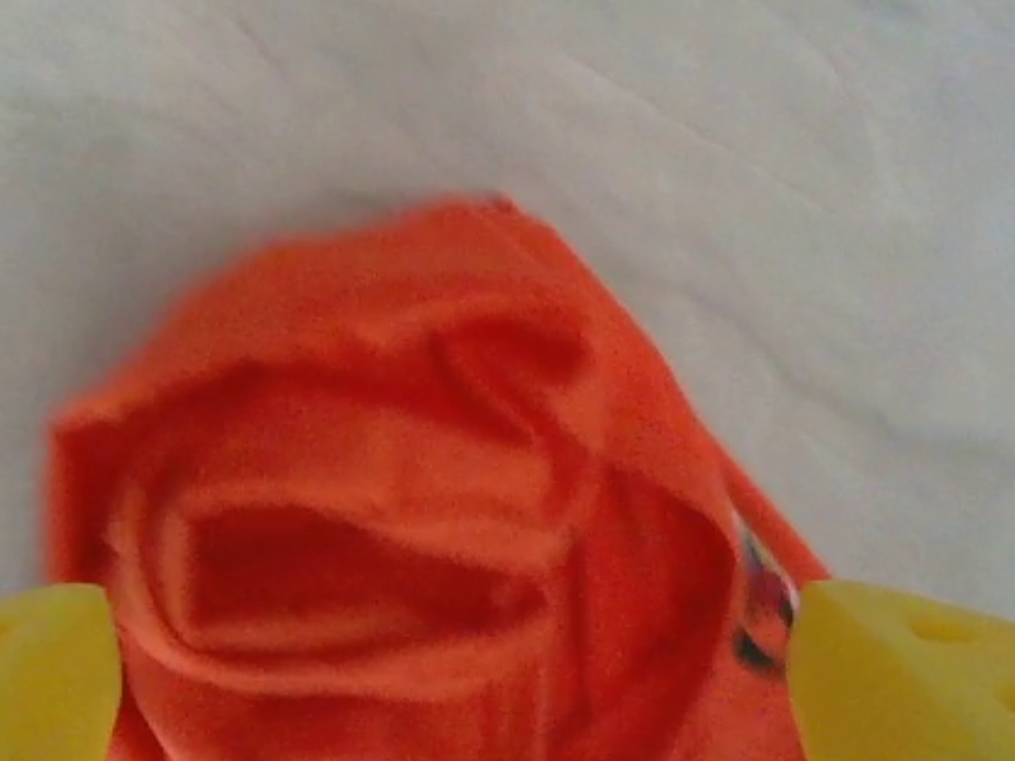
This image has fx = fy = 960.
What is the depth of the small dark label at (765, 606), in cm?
26.6
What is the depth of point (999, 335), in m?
0.329
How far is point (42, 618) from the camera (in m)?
0.081
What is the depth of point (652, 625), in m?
0.251
